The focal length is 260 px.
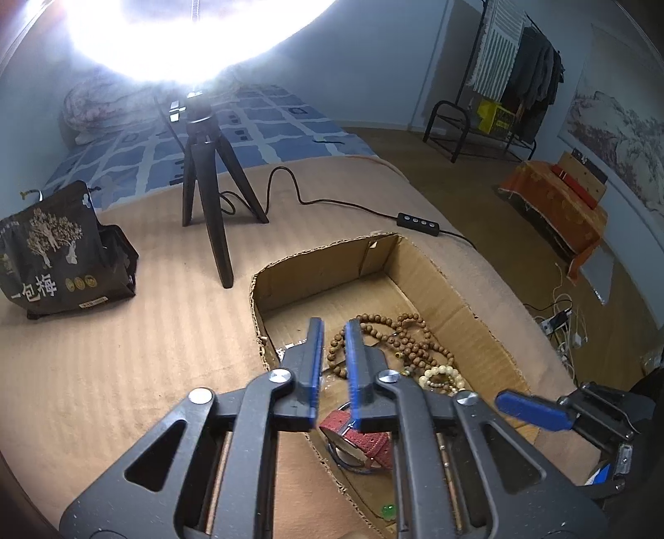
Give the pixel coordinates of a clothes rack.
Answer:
(464, 72)

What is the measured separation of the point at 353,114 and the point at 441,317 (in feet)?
5.673

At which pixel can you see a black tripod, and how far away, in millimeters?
(208, 199), 226 millimeters

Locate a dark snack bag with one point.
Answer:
(54, 257)

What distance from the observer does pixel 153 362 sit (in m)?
0.190

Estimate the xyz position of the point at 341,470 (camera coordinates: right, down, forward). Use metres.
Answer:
(0.007, 0.168, 0.155)

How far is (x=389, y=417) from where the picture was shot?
2.58 inches

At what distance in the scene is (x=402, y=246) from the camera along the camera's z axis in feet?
0.882

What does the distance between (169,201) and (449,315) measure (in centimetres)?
42.7

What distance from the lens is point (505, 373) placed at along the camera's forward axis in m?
0.183

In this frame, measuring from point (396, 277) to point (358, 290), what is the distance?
0.156ft

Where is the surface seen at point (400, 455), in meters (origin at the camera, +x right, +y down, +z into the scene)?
(0.017, 0.050, 0.050)

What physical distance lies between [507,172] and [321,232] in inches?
87.85

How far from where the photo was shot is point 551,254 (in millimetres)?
1049

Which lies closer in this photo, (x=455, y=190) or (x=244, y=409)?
(x=244, y=409)

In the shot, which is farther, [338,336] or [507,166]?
[507,166]

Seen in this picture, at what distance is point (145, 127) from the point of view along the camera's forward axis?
593 millimetres

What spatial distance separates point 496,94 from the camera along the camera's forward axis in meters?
1.343

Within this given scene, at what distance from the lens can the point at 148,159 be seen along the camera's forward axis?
45.7cm

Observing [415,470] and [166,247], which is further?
[166,247]
